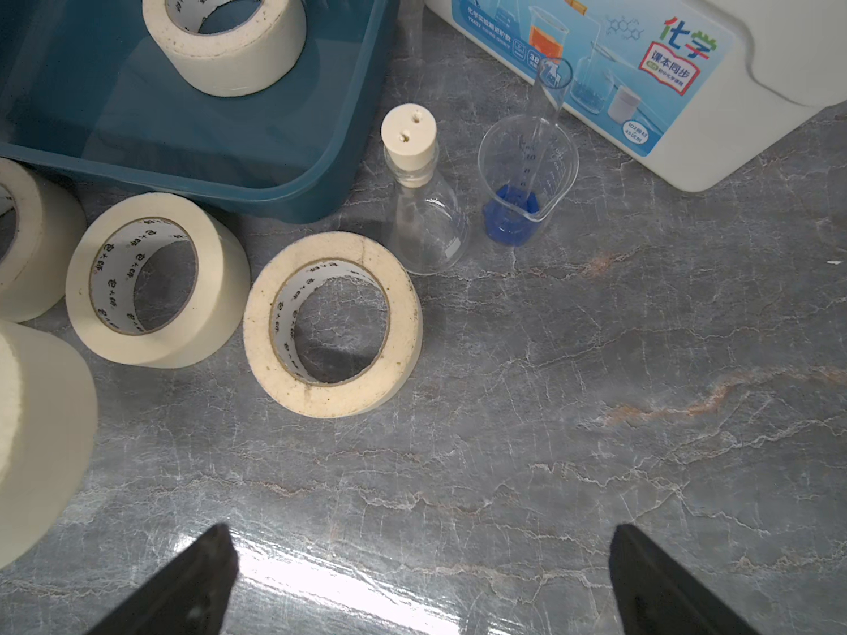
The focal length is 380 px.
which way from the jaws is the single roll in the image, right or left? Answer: left
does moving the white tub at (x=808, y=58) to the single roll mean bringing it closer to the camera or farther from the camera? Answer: farther
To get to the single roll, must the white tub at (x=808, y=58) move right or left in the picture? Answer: left
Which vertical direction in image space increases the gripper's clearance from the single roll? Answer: down
